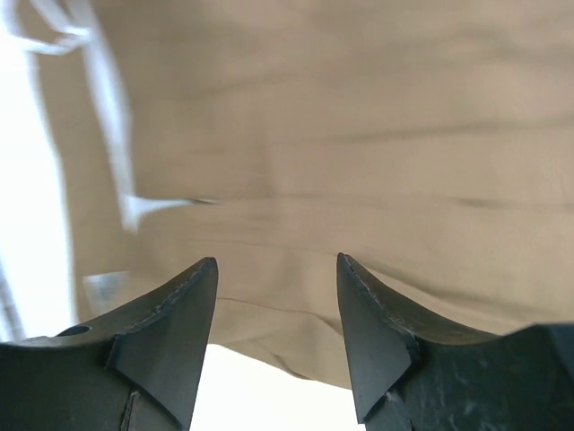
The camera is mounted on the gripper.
The depth of the tan skirt seen at 359,135 is 28 centimetres.
The camera is separated from the point at 56,274 by 27 centimetres.
Seen from the camera, the point at 240,333 lies at a depth of 28 centimetres.
Relative to the camera, the point at 41,67 sits at a depth of 25 centimetres.
Along the viewing axis, the point at 440,142 lies beyond the point at 119,385 by 22 centimetres.
Looking through the camera, the point at 359,233 is about 29 centimetres away.
The point at 232,367 has a depth from the camera of 29 centimetres.
